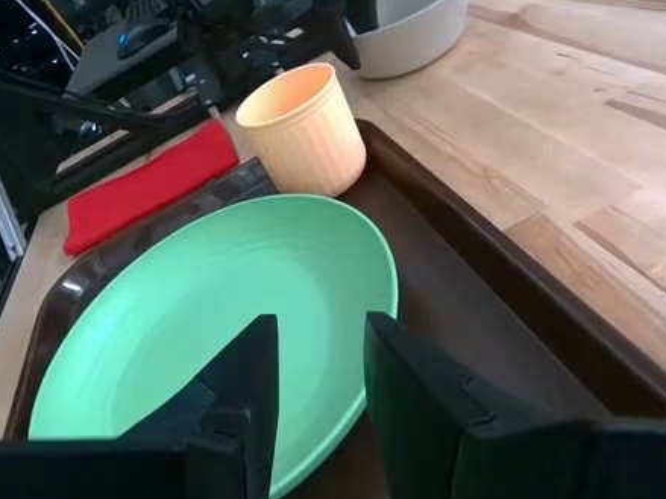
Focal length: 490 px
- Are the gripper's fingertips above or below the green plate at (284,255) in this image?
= below
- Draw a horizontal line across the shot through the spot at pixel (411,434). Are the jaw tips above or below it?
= above
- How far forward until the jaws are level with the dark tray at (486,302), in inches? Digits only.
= 5.8
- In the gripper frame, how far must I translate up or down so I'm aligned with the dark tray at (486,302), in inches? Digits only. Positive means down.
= +2.7
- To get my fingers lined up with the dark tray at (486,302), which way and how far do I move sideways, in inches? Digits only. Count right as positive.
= +4.3
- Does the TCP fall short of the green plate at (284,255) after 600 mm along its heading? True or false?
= false
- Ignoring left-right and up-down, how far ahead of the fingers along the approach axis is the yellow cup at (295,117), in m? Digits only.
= 0.273
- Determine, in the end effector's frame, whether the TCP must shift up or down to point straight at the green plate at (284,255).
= down
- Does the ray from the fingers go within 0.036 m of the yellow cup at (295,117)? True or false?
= true
